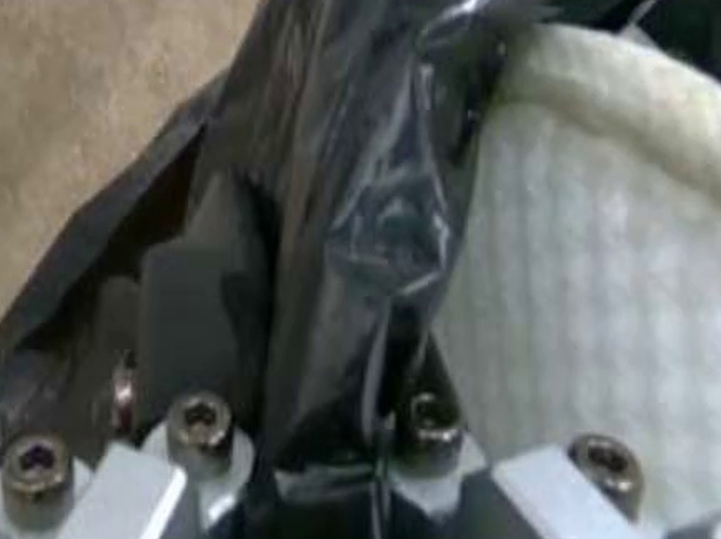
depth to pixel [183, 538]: 8 cm
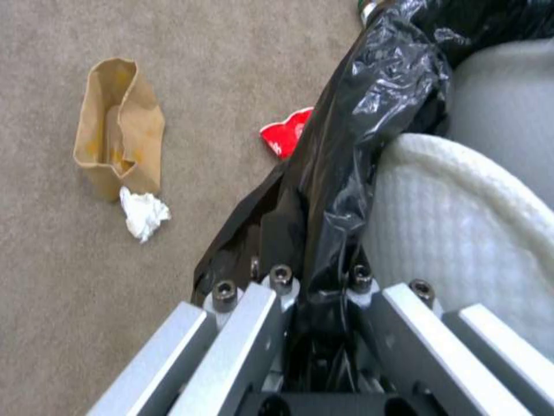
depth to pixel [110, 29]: 55 cm
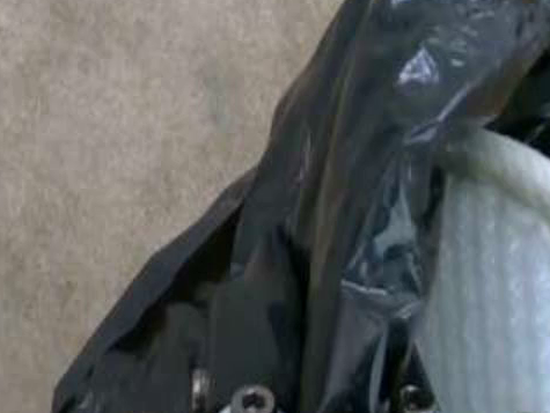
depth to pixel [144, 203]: 55 cm
